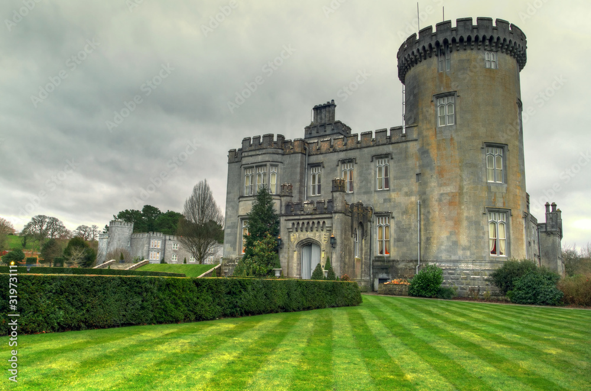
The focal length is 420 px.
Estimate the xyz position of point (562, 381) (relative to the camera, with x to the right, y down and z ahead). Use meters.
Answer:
(4.00, 2.78, 6.37)

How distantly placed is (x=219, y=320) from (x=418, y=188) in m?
19.7

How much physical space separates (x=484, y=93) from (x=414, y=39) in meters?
6.20

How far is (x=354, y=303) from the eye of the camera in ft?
58.3

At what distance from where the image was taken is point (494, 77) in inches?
1088

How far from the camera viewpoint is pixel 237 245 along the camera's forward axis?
107 ft

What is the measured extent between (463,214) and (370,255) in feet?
21.8

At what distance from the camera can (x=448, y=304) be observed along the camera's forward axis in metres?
19.4

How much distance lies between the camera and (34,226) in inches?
3022

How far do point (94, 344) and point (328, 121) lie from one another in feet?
96.9

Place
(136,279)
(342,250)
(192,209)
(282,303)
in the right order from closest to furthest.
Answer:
(136,279), (282,303), (342,250), (192,209)

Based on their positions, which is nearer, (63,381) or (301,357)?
(63,381)

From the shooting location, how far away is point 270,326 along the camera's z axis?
35.5 ft

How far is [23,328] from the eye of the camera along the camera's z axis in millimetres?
8641

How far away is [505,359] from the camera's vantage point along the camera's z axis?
764 centimetres

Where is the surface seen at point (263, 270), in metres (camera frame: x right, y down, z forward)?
(-2.06, 4.80, 27.14)

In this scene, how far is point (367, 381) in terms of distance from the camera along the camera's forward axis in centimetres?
609

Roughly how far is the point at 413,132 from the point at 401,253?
8237 millimetres

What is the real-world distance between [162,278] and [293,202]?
19.5 meters

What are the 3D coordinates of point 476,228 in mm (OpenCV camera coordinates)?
(11090, 2033, 26078)

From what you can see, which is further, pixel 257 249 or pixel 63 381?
pixel 257 249

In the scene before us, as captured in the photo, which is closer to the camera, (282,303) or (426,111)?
(282,303)

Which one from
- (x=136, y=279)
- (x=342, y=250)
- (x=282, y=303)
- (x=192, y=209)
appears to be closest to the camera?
(x=136, y=279)
